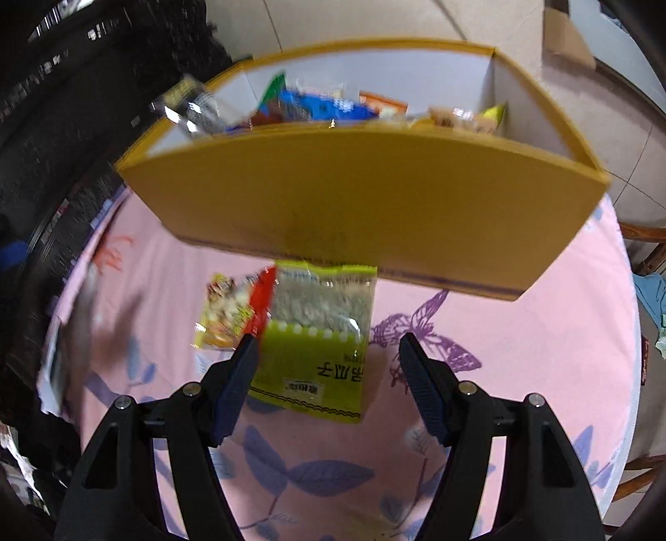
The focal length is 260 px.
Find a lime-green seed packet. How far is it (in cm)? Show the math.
Position in the image: (317, 329)
Edges: (263, 334), (367, 345)
Size in pixels = sqrt((367 - 263)^2 + (345 - 334)^2) = 105 px
True size ≈ 6.6 cm
Depth = focal length * true size / size in pixels = 260 * 6.6 / 105 = 16.3 cm
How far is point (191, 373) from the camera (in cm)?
17.6
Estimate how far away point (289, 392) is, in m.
0.147
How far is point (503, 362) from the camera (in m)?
0.134
